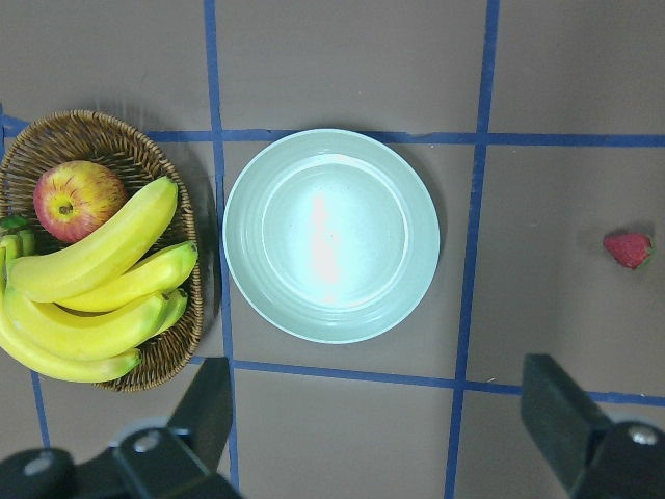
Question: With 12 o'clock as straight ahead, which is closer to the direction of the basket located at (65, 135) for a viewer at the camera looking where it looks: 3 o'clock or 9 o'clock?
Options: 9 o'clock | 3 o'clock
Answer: 9 o'clock

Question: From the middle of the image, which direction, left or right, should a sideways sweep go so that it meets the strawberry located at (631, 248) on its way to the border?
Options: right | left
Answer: right

